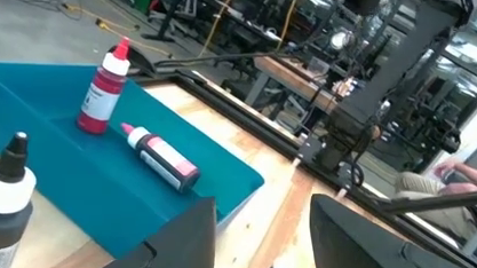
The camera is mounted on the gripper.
Is the red bottle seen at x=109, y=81 farther from the camera or closer to it than the black cap seen at x=7, y=172?
Answer: farther
which way to slide the red bottle so it lines up with the gripper, left or right in the photo?
Answer: right
Should the gripper move to the right or to the left in order to line up with the black cap seen at x=7, y=172?
Answer: left
Relative to where the red bottle is in the frame, is the black cap seen at x=7, y=172 up or down?
Answer: down
